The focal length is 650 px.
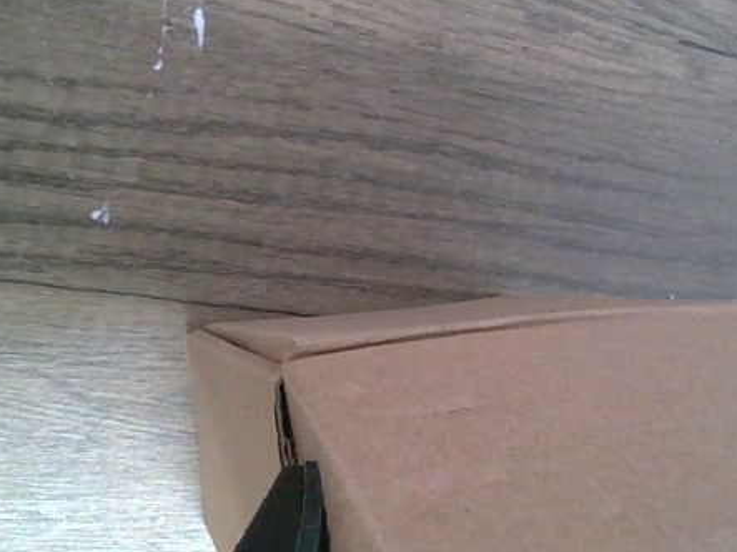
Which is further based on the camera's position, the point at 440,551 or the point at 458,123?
the point at 458,123

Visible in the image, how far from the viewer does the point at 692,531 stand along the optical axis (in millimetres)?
80

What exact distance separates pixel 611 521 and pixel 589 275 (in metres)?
0.18

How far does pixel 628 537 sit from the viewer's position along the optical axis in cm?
7.7

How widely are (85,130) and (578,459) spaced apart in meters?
0.16

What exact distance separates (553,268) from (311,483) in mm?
178

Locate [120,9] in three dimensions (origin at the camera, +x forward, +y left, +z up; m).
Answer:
(0.183, 0.072, 0.077)

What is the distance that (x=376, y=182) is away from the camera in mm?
215

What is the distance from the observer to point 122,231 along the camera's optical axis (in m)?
0.18

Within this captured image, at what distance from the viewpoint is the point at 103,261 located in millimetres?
183

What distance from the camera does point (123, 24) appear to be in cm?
18.3

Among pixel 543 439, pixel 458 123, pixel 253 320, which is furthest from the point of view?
pixel 458 123

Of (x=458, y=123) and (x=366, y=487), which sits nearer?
(x=366, y=487)

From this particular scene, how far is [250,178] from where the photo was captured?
0.20 metres

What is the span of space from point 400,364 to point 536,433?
2.6 cm

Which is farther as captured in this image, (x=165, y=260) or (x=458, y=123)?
(x=458, y=123)

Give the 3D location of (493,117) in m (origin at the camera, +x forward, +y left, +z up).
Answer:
(0.232, -0.044, 0.056)

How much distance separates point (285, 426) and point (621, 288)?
18.8cm

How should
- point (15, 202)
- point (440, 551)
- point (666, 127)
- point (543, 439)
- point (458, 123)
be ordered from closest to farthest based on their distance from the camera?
point (440, 551) < point (543, 439) < point (15, 202) < point (458, 123) < point (666, 127)

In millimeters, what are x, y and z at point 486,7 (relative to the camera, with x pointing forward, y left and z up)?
(230, -41, 94)

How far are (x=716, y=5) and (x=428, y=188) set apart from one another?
154 mm

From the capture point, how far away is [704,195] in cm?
27.1

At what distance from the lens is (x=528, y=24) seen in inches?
9.31
